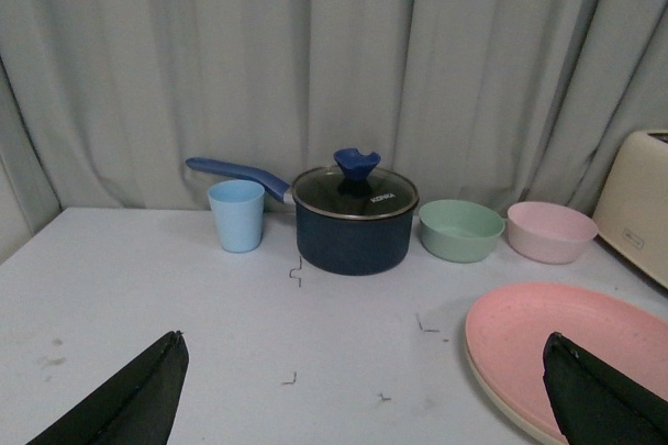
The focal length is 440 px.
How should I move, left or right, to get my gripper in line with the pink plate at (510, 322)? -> right
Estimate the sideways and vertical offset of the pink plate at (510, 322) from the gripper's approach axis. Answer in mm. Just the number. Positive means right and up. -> [202, -242]
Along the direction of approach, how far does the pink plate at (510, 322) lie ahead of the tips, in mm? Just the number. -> 290
